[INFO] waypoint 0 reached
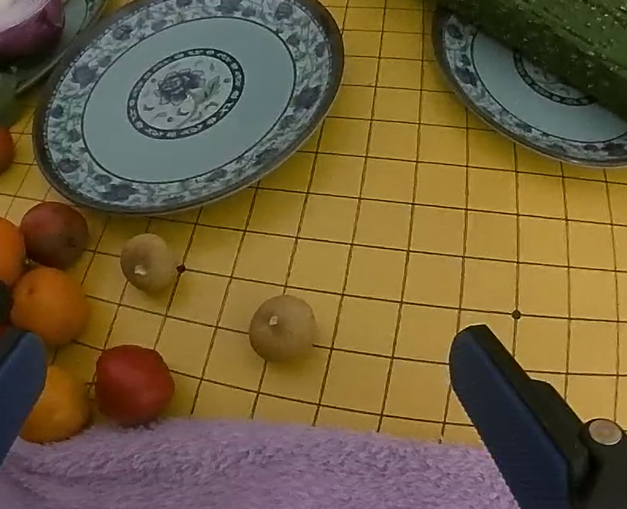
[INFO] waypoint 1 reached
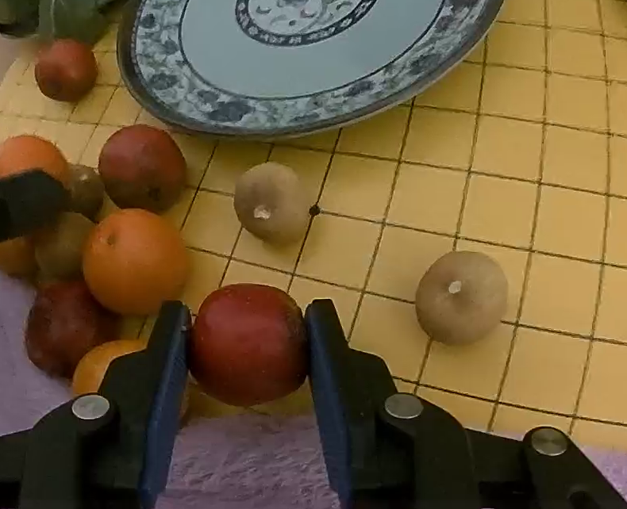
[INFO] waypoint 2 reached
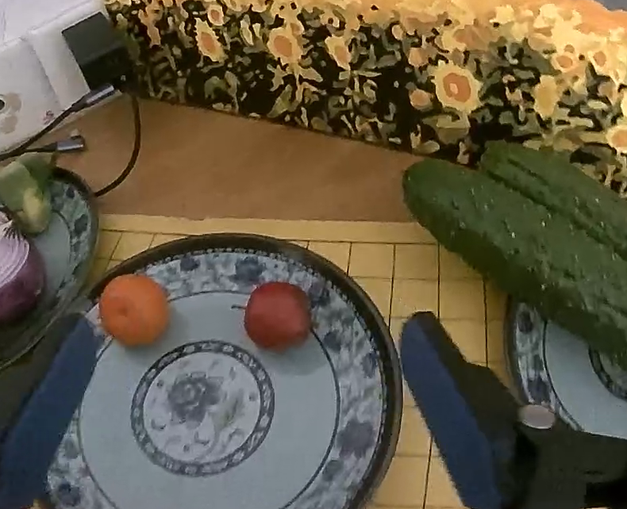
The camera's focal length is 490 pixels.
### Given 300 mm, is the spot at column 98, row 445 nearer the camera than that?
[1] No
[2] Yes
[2]

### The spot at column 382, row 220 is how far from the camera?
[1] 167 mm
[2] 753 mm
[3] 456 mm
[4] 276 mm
[4]

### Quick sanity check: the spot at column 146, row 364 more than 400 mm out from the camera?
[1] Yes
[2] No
[2]

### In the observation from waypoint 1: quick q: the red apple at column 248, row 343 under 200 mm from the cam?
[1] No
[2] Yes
[2]

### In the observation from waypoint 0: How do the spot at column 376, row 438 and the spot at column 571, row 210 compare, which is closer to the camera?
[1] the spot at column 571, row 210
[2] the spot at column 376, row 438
[2]

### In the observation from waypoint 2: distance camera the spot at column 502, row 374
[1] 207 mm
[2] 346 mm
[1]

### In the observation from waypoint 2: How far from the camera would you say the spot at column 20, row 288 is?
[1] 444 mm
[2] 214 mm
[2]

